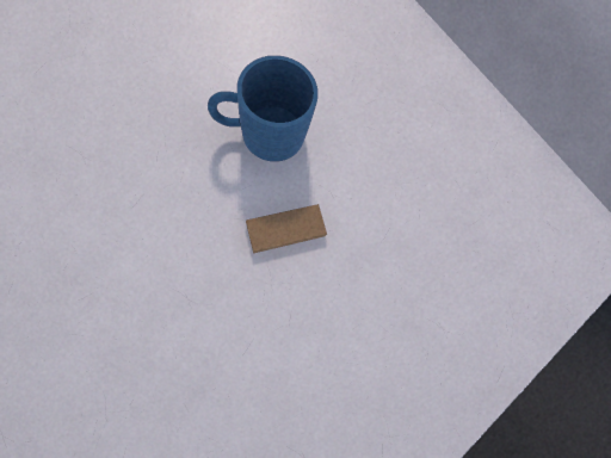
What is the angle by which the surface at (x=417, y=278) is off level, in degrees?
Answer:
0
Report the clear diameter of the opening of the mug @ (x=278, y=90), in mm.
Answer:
70
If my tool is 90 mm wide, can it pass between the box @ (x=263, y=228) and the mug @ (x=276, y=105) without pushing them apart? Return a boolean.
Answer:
false
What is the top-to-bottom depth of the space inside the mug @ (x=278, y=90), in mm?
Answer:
81
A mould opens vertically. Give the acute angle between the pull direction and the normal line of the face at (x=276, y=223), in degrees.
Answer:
0
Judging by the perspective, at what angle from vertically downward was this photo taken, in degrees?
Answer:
16
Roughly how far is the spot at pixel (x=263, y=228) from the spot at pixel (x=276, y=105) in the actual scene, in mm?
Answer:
155
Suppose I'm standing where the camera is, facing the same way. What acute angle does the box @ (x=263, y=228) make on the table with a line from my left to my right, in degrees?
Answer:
15
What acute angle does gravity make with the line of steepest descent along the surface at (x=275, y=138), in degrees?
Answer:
1
